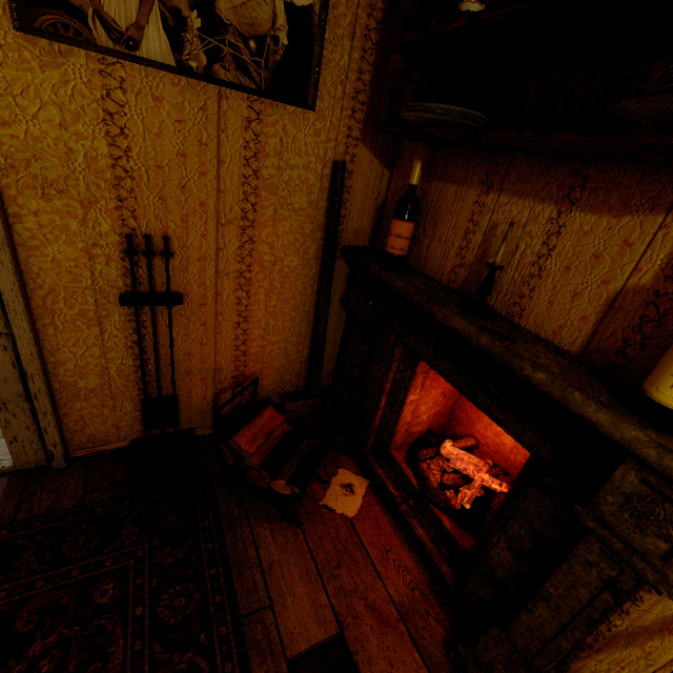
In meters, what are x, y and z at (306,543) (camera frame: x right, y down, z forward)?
(-0.14, 0.99, 1.62)

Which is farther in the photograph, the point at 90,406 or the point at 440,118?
the point at 90,406

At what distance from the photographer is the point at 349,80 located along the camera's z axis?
4.84ft

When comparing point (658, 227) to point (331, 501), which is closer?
point (658, 227)

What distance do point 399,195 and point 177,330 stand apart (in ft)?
4.34

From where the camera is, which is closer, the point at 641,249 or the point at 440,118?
the point at 641,249

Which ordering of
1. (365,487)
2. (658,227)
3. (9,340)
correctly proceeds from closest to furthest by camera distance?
(658,227) → (9,340) → (365,487)

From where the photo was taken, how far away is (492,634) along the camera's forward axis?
119 cm

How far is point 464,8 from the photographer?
105 centimetres

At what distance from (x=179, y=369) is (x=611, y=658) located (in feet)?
6.58

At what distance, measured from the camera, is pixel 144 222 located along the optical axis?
55.2 inches

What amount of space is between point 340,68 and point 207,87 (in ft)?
1.86

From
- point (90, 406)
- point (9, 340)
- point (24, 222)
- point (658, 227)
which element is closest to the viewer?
point (658, 227)

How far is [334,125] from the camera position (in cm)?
154

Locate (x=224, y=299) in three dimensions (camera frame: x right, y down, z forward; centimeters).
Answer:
(-57, -19, 172)

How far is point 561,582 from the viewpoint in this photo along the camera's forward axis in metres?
1.00

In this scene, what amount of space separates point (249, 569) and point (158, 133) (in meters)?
1.83

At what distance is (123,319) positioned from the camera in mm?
1551

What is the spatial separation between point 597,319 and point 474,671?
4.36 feet

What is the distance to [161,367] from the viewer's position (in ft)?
5.73

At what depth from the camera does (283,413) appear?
2297 mm

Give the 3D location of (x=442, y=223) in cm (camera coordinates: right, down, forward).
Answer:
(47, -50, 149)

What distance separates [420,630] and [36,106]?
2.40 m
